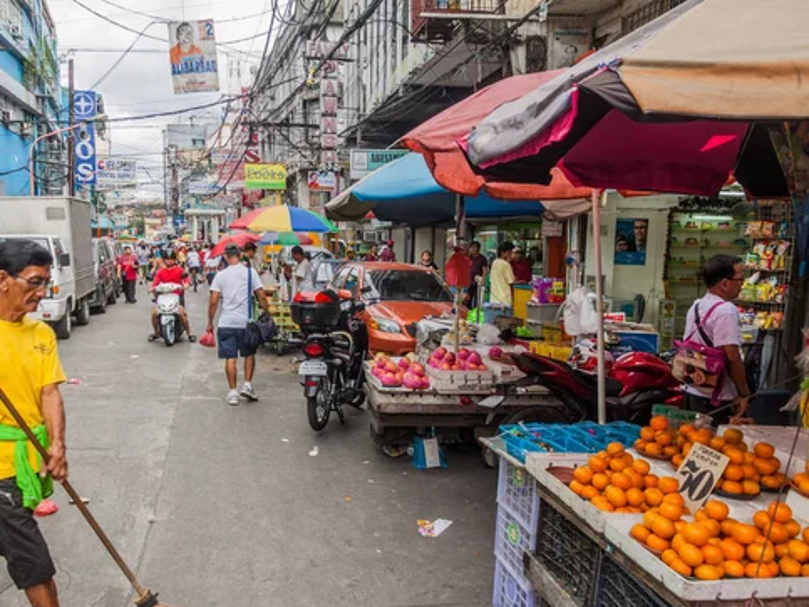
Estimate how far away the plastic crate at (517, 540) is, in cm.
362.5
